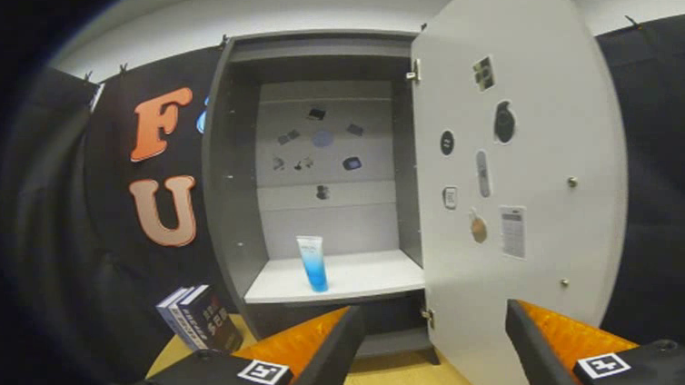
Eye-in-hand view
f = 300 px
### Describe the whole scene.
A dark grey cabinet stands open, with a blue-and-white tube upright on its white shelf and stickers on its back wall and pale door. Black fabric hangs on both sides, with large orange and pinkish letters on the left and some books below them. Two gripper fingers with orange parts reach in from the bottom of the view.

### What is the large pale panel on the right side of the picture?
An open cabinet door

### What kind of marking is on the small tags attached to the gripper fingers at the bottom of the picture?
Black-and-white square marker patterns

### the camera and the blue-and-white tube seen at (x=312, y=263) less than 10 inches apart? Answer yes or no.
no

